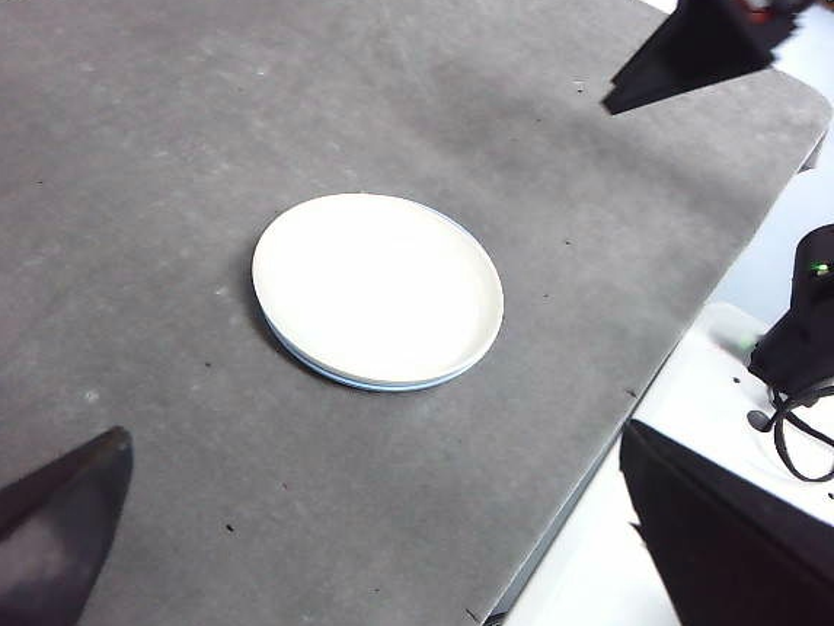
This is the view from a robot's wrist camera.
What distance is the white plate at pixel column 376, row 288 from the camera at? A rough figure will do. Reply in plain English.
About 55 cm.
How broad is the white plate at pixel column 376, row 288? A rough figure will do. Reply in plain English.
Probably around 20 cm.
